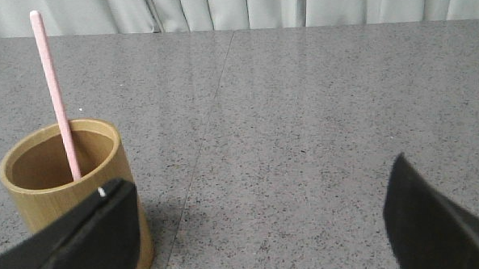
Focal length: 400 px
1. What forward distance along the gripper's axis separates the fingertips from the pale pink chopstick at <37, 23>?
205 mm
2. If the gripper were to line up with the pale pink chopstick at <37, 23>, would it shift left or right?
left
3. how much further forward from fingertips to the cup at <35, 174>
169 mm
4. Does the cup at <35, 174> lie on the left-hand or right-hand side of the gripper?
left
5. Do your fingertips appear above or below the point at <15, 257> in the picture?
above
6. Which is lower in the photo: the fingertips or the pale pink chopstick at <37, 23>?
the fingertips
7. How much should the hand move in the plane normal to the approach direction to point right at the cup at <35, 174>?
170 mm to the left, then 95 mm down
